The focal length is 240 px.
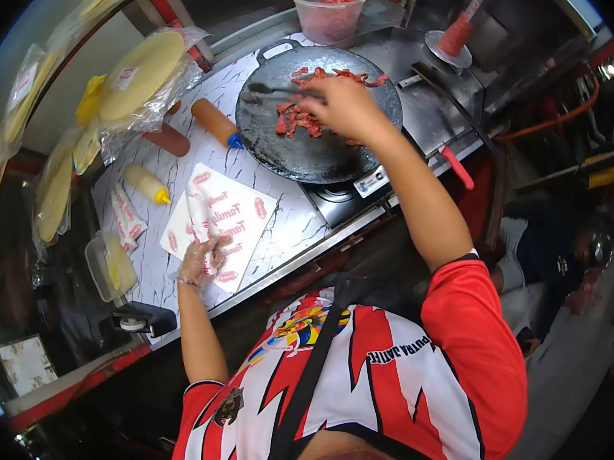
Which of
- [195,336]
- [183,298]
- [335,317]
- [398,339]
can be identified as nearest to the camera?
[398,339]

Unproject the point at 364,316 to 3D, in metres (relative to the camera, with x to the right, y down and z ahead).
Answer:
(0.095, 0.143, 0.364)

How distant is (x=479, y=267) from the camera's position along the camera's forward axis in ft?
0.862

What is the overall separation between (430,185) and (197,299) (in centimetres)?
50.5

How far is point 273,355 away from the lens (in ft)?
1.041

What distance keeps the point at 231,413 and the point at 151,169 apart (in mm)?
662

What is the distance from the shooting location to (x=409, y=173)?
28.5 centimetres

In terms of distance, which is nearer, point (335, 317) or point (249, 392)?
point (249, 392)

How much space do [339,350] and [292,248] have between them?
30.2 centimetres

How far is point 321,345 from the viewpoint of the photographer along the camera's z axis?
0.306 m

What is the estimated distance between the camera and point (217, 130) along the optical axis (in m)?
0.521

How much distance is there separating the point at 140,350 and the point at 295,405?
627mm

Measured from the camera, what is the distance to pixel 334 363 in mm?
260

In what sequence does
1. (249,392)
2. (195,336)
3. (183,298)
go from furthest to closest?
(183,298) → (195,336) → (249,392)

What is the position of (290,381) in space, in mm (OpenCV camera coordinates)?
(-21, 187, 246)

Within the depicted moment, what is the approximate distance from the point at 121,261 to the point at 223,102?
0.578m

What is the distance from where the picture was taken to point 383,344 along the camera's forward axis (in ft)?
0.852

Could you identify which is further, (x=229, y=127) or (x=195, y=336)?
(x=229, y=127)

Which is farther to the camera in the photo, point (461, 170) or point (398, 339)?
point (461, 170)

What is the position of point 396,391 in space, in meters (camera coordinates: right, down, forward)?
(0.088, 0.160, 0.180)

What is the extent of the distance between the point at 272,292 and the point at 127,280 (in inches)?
25.01

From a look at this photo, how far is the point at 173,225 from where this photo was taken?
565 millimetres

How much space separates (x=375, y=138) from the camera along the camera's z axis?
11.33 inches
